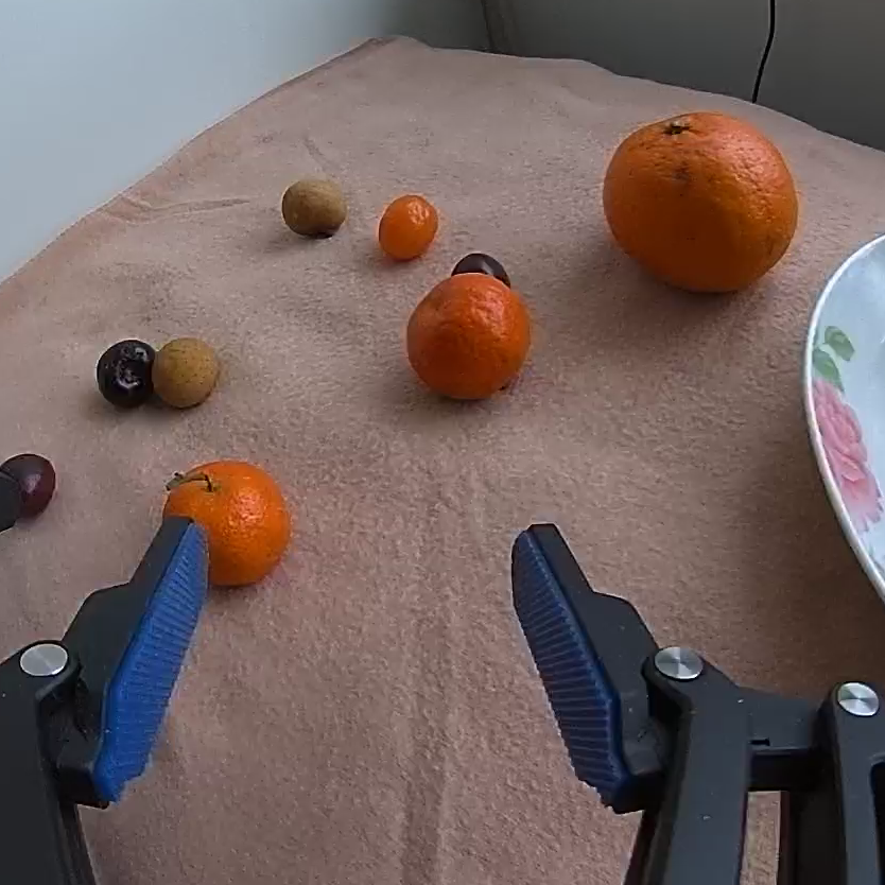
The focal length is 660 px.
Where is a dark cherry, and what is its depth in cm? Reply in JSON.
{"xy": [127, 365], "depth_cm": 24.8}
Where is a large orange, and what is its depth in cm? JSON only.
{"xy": [699, 197], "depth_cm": 18.3}
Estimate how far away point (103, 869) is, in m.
0.13
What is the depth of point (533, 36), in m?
0.52
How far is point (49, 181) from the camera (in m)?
0.34
